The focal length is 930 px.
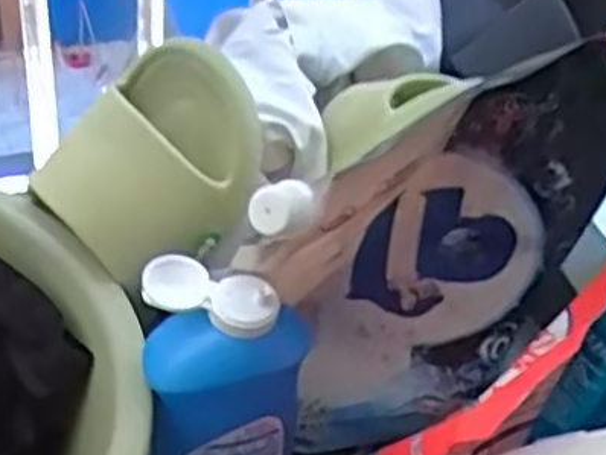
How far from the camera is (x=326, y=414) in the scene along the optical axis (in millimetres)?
573

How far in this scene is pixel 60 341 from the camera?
1.670ft

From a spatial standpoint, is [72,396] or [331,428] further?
[331,428]

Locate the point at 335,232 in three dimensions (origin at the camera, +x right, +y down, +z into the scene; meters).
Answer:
(0.015, 0.003, 0.464)

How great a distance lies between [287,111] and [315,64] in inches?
2.25

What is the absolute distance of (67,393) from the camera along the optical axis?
51.2 centimetres

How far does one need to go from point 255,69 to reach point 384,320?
16.9 centimetres

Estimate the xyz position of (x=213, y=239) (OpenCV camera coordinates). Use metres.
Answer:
(-0.050, 0.007, 0.522)

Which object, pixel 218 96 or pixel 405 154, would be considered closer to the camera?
pixel 405 154

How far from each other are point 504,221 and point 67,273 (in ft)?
0.797

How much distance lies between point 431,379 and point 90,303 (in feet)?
0.697

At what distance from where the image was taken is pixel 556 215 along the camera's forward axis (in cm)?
53.5

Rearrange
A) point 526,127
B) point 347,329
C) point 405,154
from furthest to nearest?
1. point 347,329
2. point 526,127
3. point 405,154

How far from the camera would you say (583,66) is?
1.639 ft

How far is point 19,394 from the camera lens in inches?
20.62

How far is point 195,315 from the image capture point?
44.7cm

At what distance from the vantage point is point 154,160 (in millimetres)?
505

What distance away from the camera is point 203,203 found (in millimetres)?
518

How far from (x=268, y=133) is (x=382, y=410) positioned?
183 mm

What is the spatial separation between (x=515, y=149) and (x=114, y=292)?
224mm

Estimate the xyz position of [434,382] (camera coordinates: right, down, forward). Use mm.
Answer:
(79, 95, 576)

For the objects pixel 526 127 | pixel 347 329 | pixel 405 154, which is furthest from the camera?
pixel 347 329
